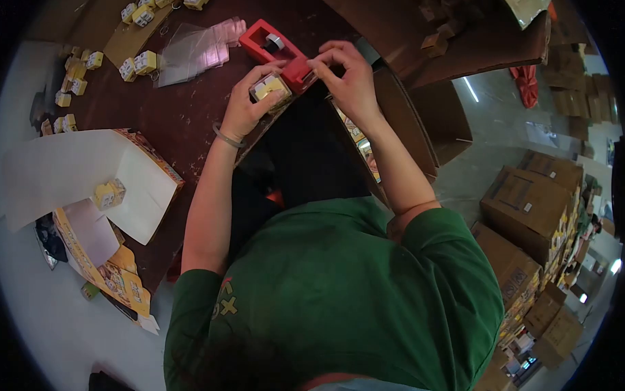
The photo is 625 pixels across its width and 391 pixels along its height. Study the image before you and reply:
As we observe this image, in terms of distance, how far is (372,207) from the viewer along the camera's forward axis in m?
0.475

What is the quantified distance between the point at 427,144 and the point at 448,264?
534 millimetres

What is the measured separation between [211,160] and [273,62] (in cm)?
18.6

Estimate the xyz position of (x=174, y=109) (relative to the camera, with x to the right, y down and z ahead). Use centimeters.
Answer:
(-28.9, -17.8, 34.4)

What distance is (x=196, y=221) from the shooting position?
0.997 feet

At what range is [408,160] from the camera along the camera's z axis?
12.47 inches

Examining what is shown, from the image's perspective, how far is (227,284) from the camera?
232 mm

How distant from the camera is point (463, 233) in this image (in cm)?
23.7

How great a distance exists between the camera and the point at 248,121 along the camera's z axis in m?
0.286

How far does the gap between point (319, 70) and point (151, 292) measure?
0.752 m

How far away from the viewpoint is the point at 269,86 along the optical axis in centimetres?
28.7

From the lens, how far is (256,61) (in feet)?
1.092

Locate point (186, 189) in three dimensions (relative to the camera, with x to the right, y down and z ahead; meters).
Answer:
(-0.277, -0.012, 0.403)

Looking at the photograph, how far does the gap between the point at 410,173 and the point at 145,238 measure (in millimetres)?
582

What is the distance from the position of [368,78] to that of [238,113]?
195 millimetres

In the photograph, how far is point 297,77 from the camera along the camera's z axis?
0.299 meters

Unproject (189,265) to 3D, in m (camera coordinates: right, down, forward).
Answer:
(-0.202, 0.118, 0.291)
